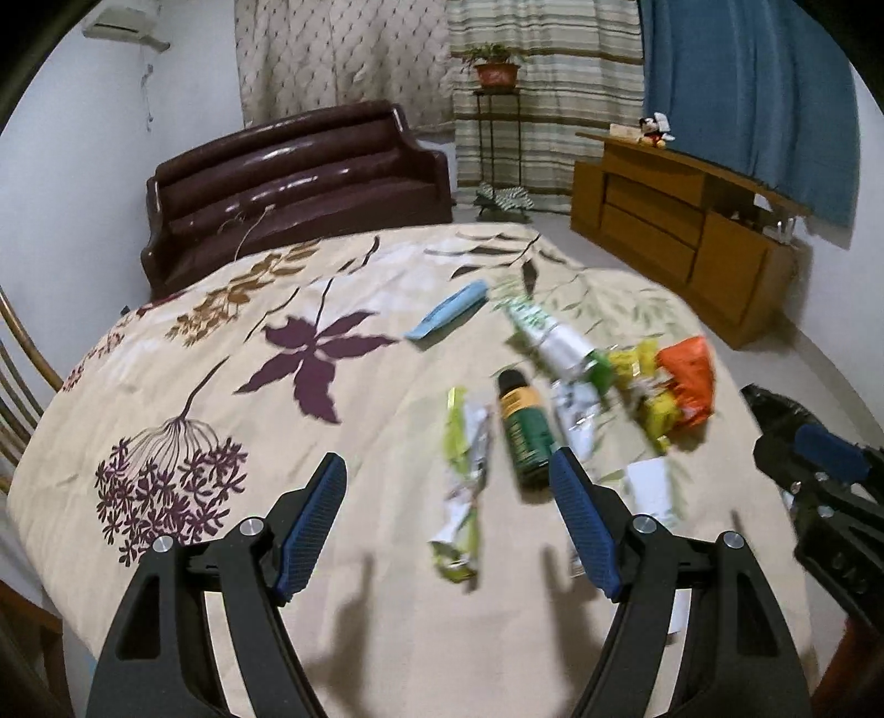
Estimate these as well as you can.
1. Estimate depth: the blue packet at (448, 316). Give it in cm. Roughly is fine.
25 centimeters
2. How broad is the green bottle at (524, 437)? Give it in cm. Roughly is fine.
2 centimeters
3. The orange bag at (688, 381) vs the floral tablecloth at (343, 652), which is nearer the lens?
the floral tablecloth
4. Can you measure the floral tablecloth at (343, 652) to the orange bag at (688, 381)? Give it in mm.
222 millimeters
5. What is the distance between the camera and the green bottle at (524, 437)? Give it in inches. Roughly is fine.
6 inches
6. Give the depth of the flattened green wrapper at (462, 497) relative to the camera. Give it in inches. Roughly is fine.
6 inches
